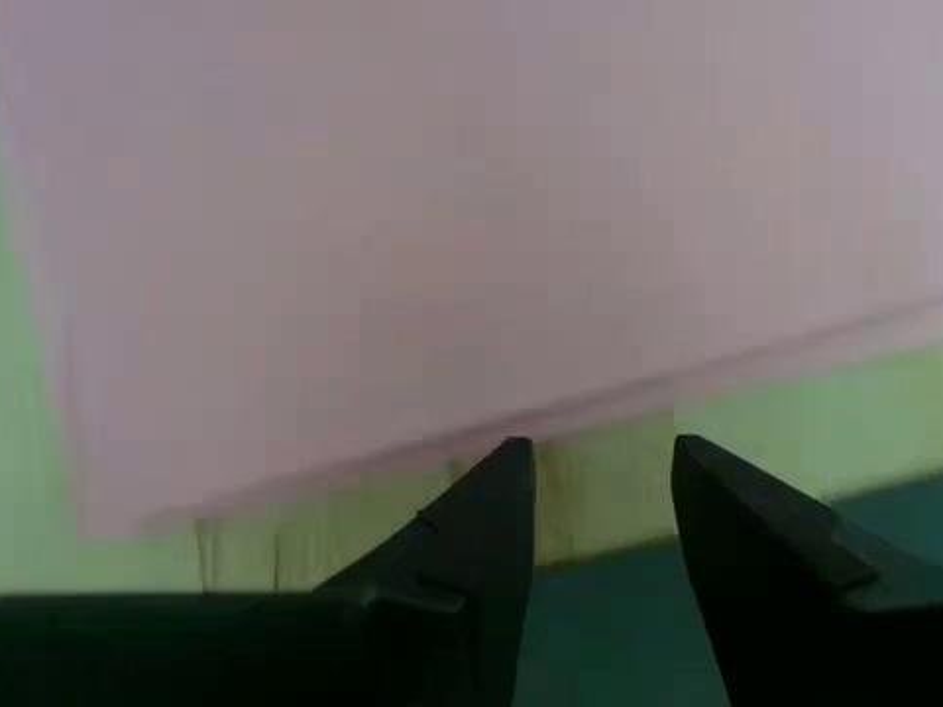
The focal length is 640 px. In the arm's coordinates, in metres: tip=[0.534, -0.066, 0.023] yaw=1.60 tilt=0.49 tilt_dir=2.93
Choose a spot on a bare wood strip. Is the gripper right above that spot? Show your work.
Bare wood strip: at (606, 472)
Where the gripper would land: (600, 466)
Offset right in the image: about 0.001 m
Offset up in the image: about -0.001 m
Image right, in the arm's axes = (cos(yaw), sin(yaw)) = (cos(1.60), sin(1.60)) = (-0.029, 1.000)
Image up, in the arm's axes = (-sin(yaw), cos(yaw)) = (-1.000, -0.029)
Move = offset right * image right + offset up * image up = 0.001 * (-0.029, 1.000) + (-0.001) * (-1.000, -0.029) = (0.001, 0.001) m
Goal = tip + move = (0.534, -0.066) + (0.001, 0.001) = (0.535, -0.065) m
Distance to move = sqrt(0.001^2 + 0.001^2) = 0.001 m
Lined up (within 0.02 m)? 0.001 < 0.02, so yes
